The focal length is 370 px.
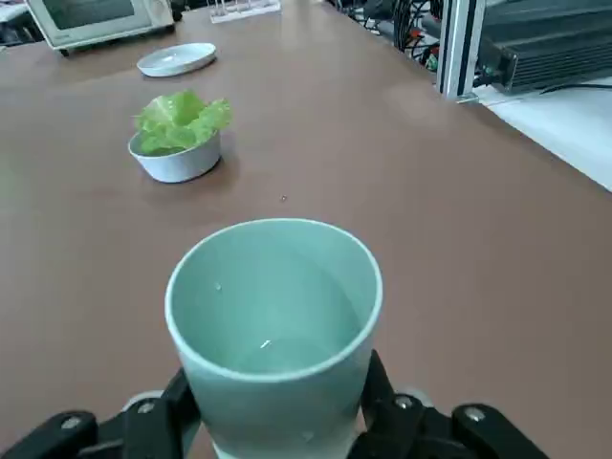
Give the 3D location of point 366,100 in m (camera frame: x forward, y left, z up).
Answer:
(0.586, -0.094, 0.207)

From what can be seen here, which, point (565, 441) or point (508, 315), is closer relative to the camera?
point (565, 441)

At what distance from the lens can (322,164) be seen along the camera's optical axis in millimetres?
464

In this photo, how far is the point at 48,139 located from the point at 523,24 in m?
0.825

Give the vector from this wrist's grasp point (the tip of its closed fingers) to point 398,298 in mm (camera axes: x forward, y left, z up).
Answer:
(146, -83, -1)

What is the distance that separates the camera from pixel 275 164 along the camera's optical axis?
0.478 metres

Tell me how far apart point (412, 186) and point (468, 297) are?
154mm

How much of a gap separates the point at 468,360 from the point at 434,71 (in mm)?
541

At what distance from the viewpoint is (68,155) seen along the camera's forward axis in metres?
0.584

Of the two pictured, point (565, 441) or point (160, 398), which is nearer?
point (160, 398)

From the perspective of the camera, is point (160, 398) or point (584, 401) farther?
point (584, 401)

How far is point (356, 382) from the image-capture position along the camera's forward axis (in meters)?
0.108

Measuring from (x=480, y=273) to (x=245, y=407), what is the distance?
26.7cm

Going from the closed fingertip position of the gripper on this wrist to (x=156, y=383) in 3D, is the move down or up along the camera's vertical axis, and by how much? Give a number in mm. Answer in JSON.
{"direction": "down", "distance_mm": 59}

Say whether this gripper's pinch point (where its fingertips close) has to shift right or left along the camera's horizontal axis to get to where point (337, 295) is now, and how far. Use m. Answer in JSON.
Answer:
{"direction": "right", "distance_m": 0.021}

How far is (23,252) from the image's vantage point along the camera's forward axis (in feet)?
1.355

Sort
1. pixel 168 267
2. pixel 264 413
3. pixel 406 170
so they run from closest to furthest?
pixel 264 413, pixel 168 267, pixel 406 170

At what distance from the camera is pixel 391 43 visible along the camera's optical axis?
2.576 feet

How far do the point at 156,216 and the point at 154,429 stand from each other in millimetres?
367

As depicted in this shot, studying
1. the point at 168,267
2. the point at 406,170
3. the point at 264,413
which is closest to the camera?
the point at 264,413

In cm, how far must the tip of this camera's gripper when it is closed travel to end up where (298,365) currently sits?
1.3

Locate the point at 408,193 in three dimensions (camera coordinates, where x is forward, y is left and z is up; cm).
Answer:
(40.0, -11.0, 4.1)

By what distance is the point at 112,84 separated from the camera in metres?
0.820

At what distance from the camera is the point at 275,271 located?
0.155m

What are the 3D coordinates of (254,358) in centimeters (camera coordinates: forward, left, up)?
(16.6, 2.4, -5.7)

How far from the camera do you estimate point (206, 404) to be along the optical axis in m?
0.109

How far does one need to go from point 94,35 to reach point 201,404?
129.3 centimetres
